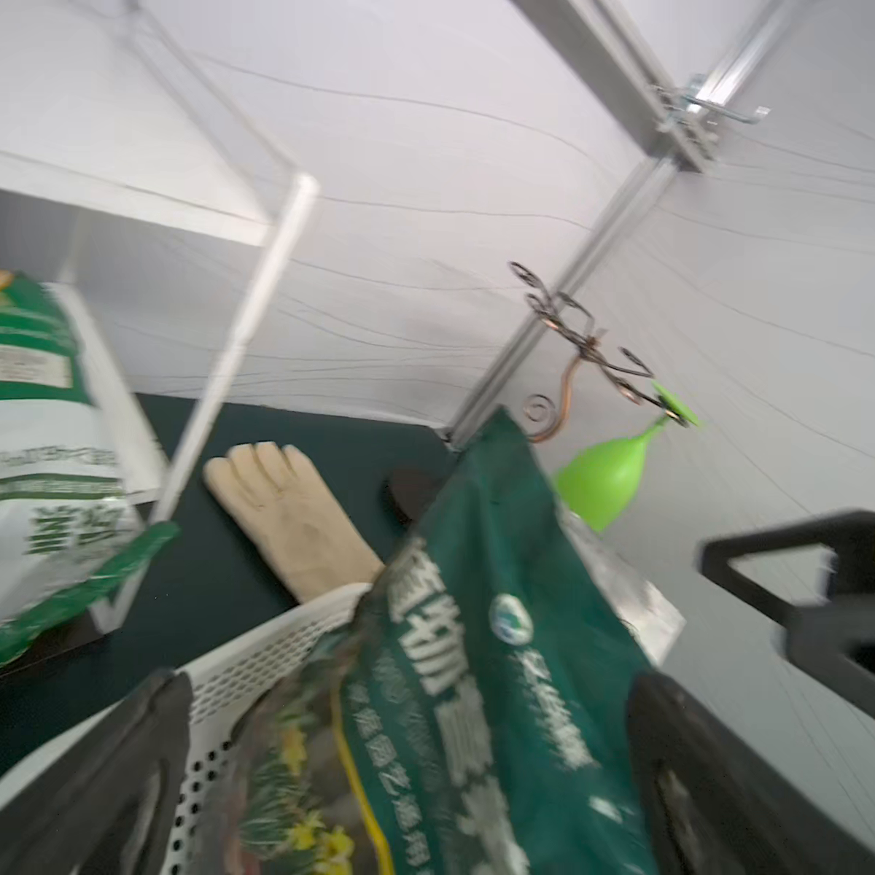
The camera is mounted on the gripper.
I want to know the distance between the gripper fingertips and the perforated basket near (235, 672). Round it.
Answer: About 13 inches.
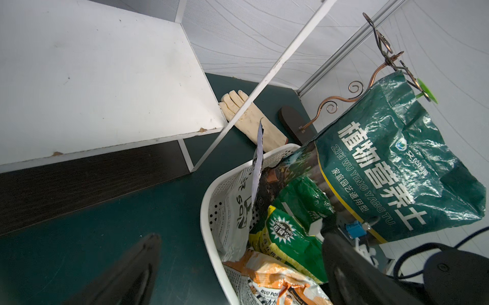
I want to know the distance between the gripper fingertips and the basket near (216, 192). Round it.
Answer: About 8 inches.
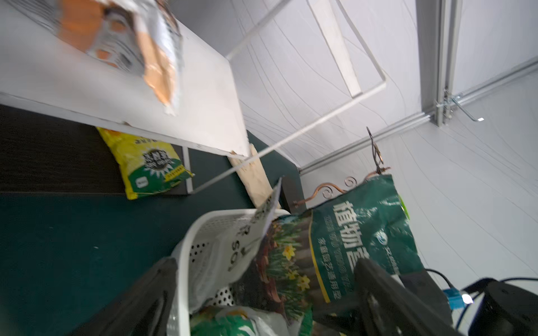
I want to know the distance between the gripper fingertips and the white perforated basket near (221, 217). Round it.
Answer: About 9 inches.
